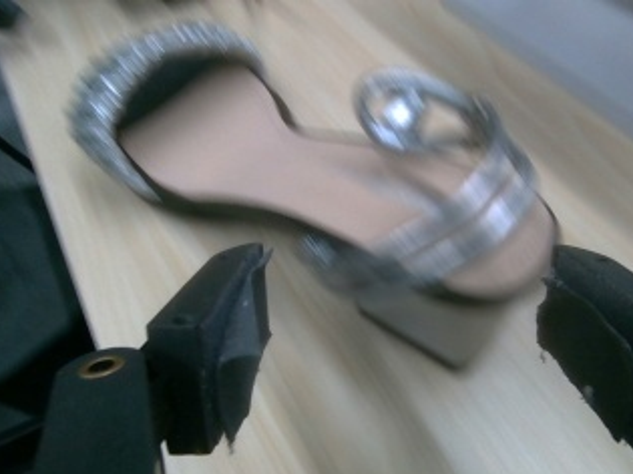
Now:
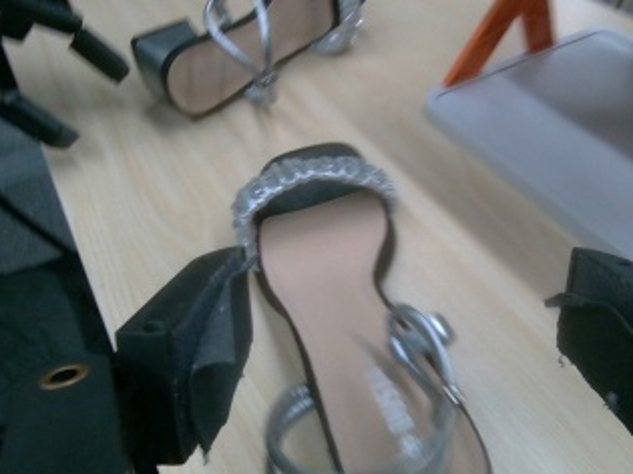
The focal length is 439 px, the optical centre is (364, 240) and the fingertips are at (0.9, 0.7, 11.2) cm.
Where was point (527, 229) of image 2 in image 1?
[565, 124]
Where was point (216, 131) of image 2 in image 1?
[194, 16]
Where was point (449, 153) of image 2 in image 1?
[470, 42]
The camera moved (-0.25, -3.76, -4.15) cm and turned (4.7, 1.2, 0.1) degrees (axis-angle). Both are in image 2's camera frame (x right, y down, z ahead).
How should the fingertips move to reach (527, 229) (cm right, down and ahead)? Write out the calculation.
Match in image 1: (565, 124)
Lens distortion: small
Corrected for the turn = (565, 124) rotated by (-4.7, -1.2, -0.1) degrees = (550, 162)
Parallax in y = 162 - 229 = -67 px
Pixels from centre = 162 - 240 = -78 px
Depth = (focal length * move down - pixels from centre * move ahead) / parallax = (439 * (-3.76) - (-78) * (-4.15)) / (-67) = (-1650.64 - 323.7) / (-67) = -1974.34 / (-67) = 29.5 cm
Right of the camera = (x - centre x) * depth / focal length = (527 - 364) * 29.5 / 439 = 11.0 cm
Down from the camera = (y - centre y) * depth / focal length = (229 - 240) * 29.5 / 439 = -0.7 cm
Offset = (right, down, depth) - fingertips = (11.0, -0.7, 29.5) - (0.9, 0.7, 11.2) = (10.1, -1.4, 18.3) cm
Is that point where the fingertips would close? no
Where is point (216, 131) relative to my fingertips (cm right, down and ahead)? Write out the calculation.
Match in image 1: (194, 16)
Lens distortion: small
Corrected for the turn = (194, 16) rotated by (-4.7, -1.2, -0.1) degrees = (190, 58)
Parallax in y = 58 - 131 = -73 px
Pixels from centre = 58 - 240 = -182 px
Depth = (focal length * move down - pixels from centre * move ahead) / parallax = (439 * (-3.76) - (-182) * (-4.15)) / (-73) = (-1650.64 - 755.3) / (-73) = -2405.94 / (-73) = 33.0 cm
Right of the camera = (x - centre x) * depth / focal length = (216 - 364) * 33.0 / 439 = -11.1 cm
Down from the camera = (y - centre y) * depth / focal length = (131 - 240) * 33.0 / 439 = -8.2 cm
Offset = (right, down, depth) - fingertips = (-11.1, -8.2, 33.0) - (0.9, 0.7, 11.2) = (-12.0, -8.9, 21.8) cm
Is that point where the fingertips would close? no
